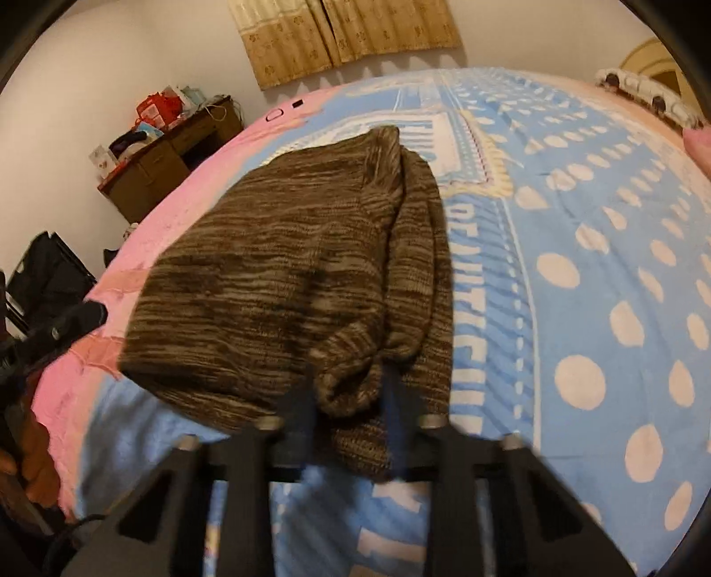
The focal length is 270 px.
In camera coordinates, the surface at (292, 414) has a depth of 8.3cm.
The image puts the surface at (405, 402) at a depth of 8.7cm.
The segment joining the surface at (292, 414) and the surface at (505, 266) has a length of 13.8cm.
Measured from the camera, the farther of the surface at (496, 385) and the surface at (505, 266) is the surface at (505, 266).
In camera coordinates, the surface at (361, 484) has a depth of 9.7cm.
